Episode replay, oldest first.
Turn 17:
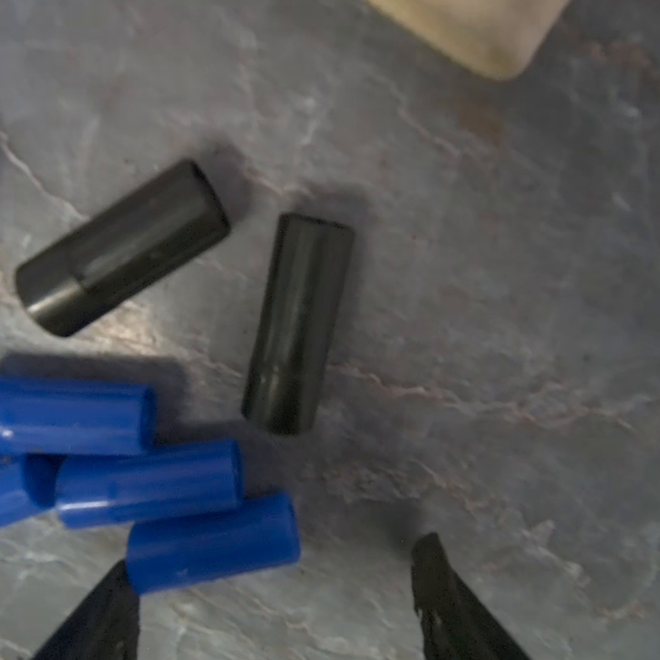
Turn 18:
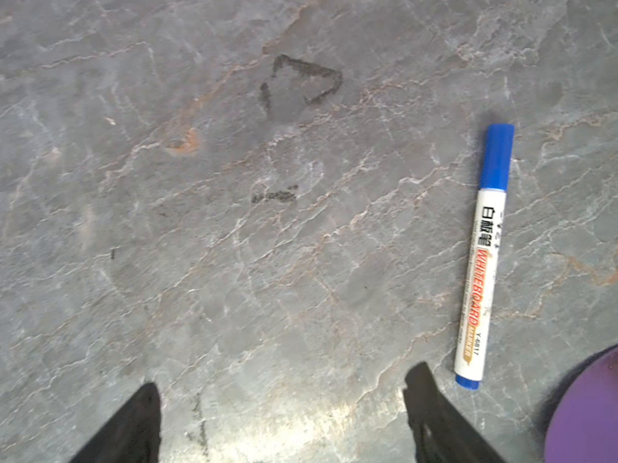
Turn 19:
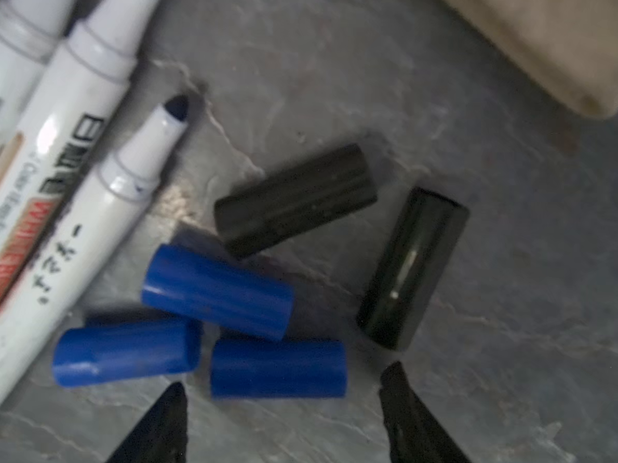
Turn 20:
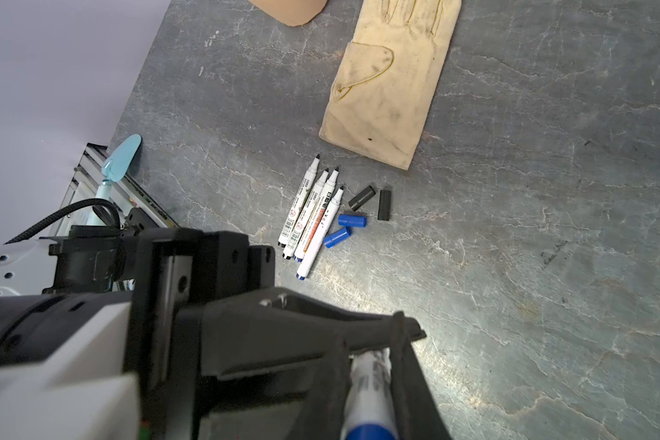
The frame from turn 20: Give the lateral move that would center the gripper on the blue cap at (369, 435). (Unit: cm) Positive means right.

0.1

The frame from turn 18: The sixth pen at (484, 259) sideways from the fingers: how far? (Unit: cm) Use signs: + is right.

10.9

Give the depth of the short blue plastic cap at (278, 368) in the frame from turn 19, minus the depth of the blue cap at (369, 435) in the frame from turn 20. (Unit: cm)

2.6

